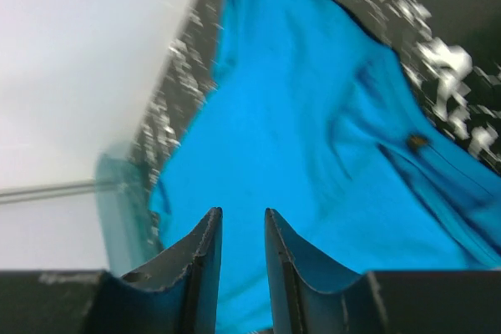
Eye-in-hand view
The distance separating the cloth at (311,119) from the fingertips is 22.3 centimeters.
